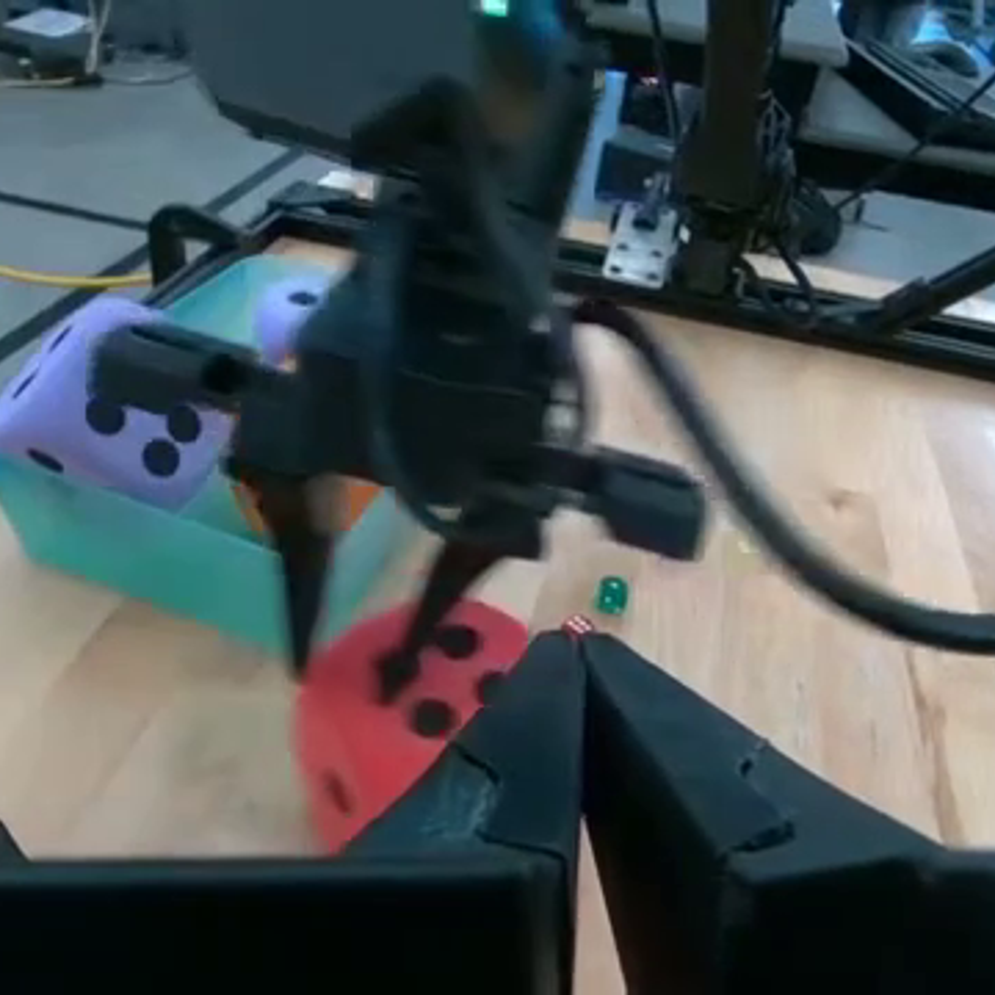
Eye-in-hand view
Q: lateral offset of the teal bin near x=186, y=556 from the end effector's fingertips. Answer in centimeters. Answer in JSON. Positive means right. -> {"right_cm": -13.9}
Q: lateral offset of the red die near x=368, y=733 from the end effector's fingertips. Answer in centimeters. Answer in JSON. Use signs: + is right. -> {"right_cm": -5.2}
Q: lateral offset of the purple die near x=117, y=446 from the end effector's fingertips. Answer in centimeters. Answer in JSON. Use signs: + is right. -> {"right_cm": -16.8}
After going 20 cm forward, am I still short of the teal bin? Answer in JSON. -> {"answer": true}
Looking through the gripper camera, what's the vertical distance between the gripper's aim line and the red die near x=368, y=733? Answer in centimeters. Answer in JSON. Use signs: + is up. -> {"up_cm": -12.0}
